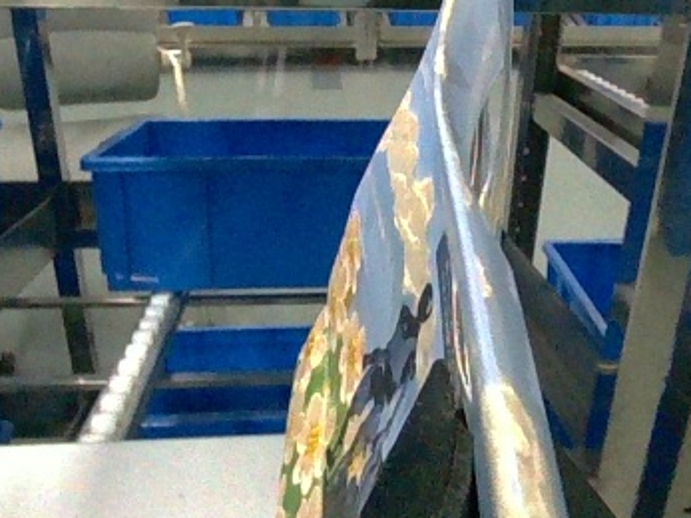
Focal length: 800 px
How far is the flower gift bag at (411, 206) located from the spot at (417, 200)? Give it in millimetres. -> 2 millimetres
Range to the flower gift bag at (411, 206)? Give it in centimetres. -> 13 centimetres
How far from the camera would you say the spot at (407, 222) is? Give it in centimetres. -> 13 centimetres
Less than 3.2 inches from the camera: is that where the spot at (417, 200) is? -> no
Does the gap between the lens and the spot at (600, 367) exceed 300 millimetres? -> yes
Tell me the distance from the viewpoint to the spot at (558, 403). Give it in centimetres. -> 75 centimetres
